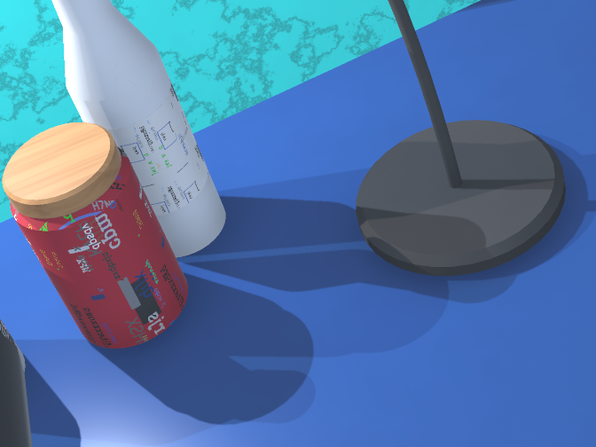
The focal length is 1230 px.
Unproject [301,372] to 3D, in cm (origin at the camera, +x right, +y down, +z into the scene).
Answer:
(0.2, 8.7, 72.2)

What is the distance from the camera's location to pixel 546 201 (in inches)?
29.25

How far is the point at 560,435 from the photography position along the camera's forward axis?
64.7cm

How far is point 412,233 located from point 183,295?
149 millimetres

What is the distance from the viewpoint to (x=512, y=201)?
2.462 ft

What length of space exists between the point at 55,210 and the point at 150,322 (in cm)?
10.7

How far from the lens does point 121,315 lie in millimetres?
745

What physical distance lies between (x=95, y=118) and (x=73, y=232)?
0.08m

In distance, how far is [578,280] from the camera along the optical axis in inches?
28.22

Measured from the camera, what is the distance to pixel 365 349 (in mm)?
721

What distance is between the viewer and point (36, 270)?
84.9cm

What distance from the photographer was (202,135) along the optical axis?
908 millimetres

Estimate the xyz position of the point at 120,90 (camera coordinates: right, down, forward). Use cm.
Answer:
(-10.5, -7.9, 72.6)

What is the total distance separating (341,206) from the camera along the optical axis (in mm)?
814

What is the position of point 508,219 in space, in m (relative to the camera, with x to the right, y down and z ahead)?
(0.126, -0.002, 0.741)
